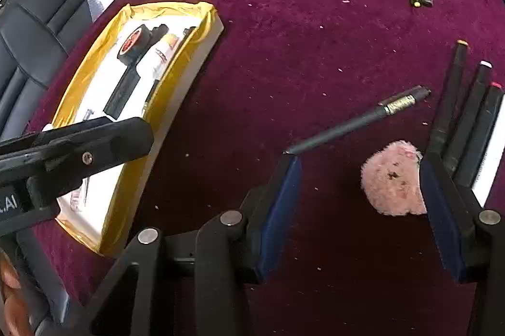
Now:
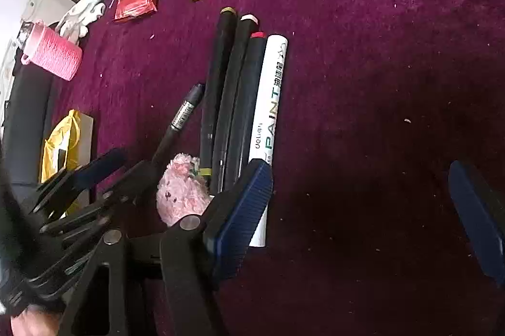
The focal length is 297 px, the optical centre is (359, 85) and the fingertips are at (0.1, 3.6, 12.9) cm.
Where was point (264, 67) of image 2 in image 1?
[500, 113]
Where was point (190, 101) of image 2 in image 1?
[414, 97]
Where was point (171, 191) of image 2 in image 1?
[400, 173]
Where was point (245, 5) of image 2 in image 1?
[474, 48]
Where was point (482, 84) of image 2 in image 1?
out of view
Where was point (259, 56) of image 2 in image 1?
[497, 102]
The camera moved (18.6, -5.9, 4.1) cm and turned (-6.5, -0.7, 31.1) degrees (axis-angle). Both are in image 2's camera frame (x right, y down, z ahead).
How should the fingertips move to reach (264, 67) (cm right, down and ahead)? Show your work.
Match in image 1: (500, 113)
Lens distortion: too large to triangulate
Depth by eye ≈ 19.7 cm
Right of the camera ≈ -6.5 cm
Down from the camera ≈ -1.2 cm
From the fingertips = (right, down, depth) - fingertips = (-6.5, -1.2, 19.7) - (0.1, 3.6, 12.9) = (-6.6, -4.8, 6.8) cm
Is that point where the fingertips would close? no
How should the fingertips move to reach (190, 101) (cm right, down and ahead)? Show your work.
Match in image 1: (414, 97)
Lens distortion: too large to triangulate
Depth by eye ≈ 22.2 cm
Right of the camera ≈ -14.3 cm
Down from the camera ≈ 1.4 cm
From the fingertips = (right, down, depth) - fingertips = (-14.3, 1.4, 22.2) - (0.1, 3.6, 12.9) = (-14.4, -2.2, 9.3) cm
Is that point where the fingertips would close? no
